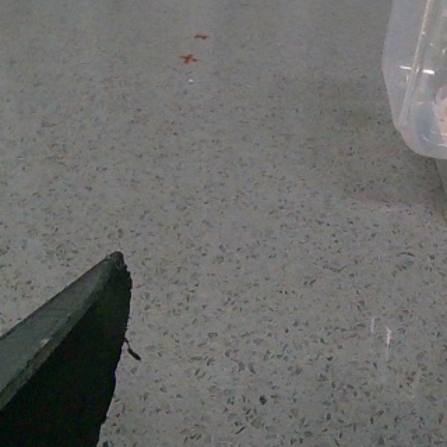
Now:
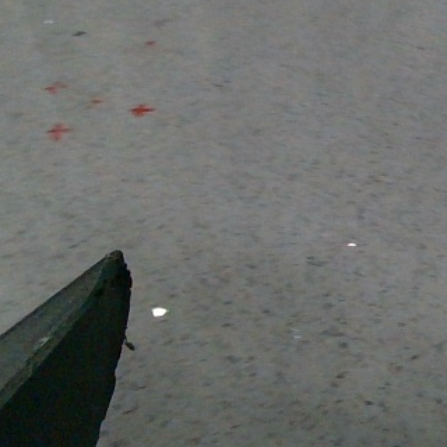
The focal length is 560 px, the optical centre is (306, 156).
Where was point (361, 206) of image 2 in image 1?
[92, 94]
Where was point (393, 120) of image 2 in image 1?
[131, 50]
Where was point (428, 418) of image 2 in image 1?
[120, 190]
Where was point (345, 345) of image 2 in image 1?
[61, 163]
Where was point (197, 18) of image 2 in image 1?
out of view
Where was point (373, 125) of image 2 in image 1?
[114, 53]
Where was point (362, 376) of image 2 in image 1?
[71, 176]
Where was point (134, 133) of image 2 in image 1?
out of view
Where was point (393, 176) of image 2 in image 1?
[123, 78]
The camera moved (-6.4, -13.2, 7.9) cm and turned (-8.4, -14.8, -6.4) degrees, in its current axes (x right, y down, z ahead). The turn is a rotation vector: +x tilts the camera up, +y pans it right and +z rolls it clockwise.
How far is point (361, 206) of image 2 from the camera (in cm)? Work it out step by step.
In image 1: (92, 94)
Lens distortion: small
With the camera's turn undone = (92, 94) rotated by (8.4, 14.8, 6.4) degrees = (255, 0)
Shift in y = 0 - 206 = -206 px
Pixels from centre = 0 - 156 = -156 px
Depth = (focal length * move down - pixels from centre * move ahead) / shift = (560 * (-13.2) - (-156) * 7.9) / (-206) = (-7392 - (-1232.4)) / (-206) = -6159.6 / (-206) = 29.9 cm
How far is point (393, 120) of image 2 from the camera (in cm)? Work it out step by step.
In image 1: (131, 50)
Lens distortion: small
With the camera's turn undone = (131, 50) rotated by (8.4, 14.8, 6.4) degrees = (294, -43)
Shift in y = -43 - 120 = -163 px
Pixels from centre = -43 - 156 = -199 px
Depth = (focal length * move down - pixels from centre * move ahead) / shift = (560 * (-13.2) - (-199) * 7.9) / (-163) = (-7392 - (-1572.1)) / (-163) = -5819.9 / (-163) = 35.7 cm
